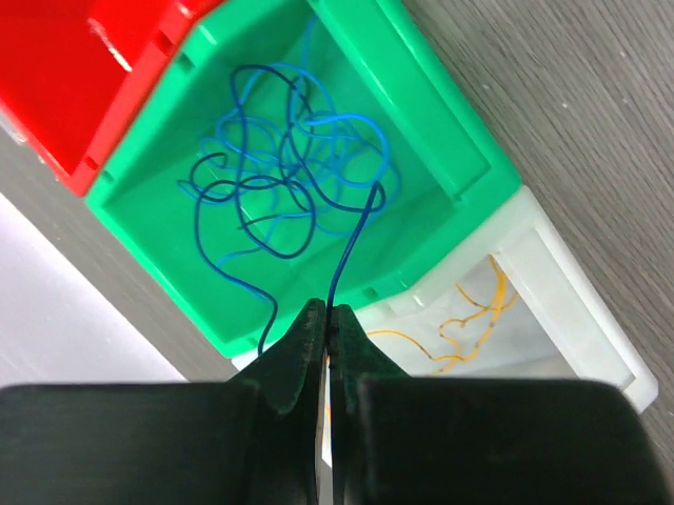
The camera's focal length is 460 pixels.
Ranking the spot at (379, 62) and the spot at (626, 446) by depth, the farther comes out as the spot at (379, 62).
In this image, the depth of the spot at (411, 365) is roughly 32 centimetres.
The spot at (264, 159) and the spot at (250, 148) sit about 1 centimetre from each other.
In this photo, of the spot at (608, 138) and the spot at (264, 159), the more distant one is the spot at (264, 159).
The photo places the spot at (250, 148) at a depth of 26 centimetres.
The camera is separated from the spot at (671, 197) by 19 centimetres.
